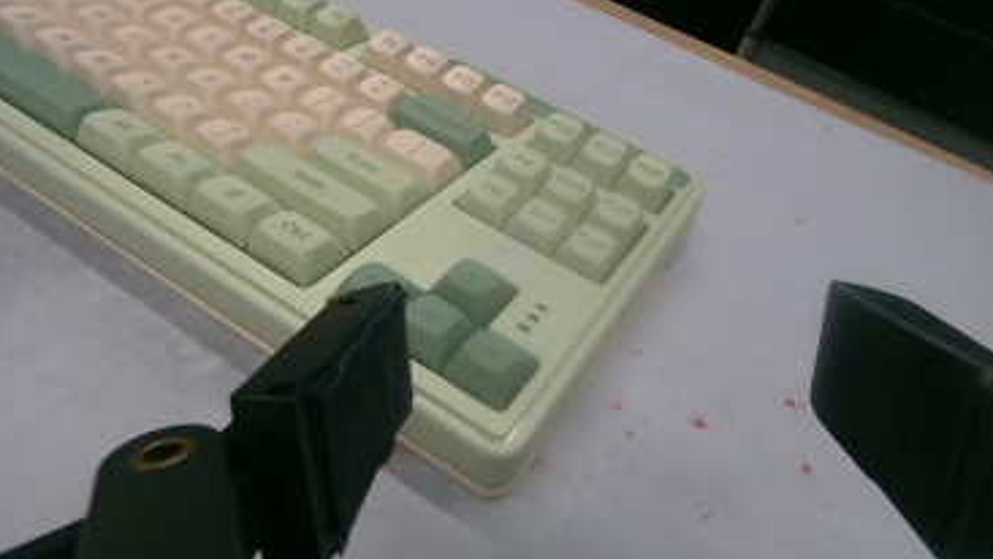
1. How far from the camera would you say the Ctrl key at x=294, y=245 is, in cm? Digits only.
16.2
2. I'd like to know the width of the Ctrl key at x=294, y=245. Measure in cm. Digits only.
2.2
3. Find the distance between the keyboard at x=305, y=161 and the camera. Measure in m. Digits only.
0.192
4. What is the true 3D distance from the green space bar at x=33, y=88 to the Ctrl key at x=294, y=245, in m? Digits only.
0.106
